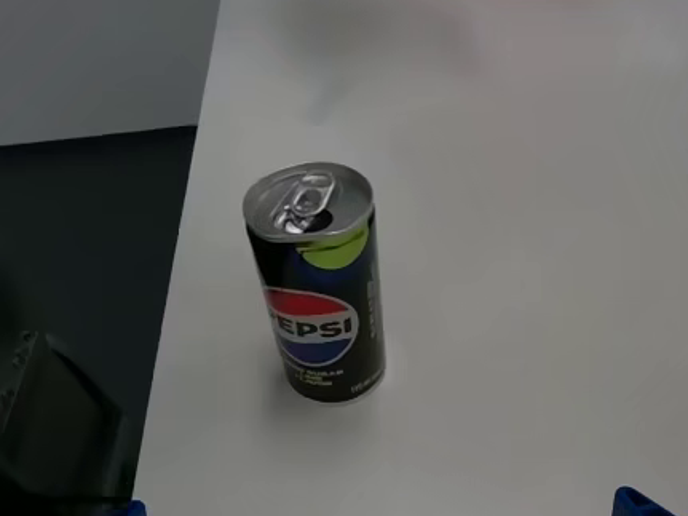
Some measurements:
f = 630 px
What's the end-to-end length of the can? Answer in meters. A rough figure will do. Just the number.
0.11
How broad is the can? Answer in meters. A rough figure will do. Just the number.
0.05
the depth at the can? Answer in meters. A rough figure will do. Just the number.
0.23
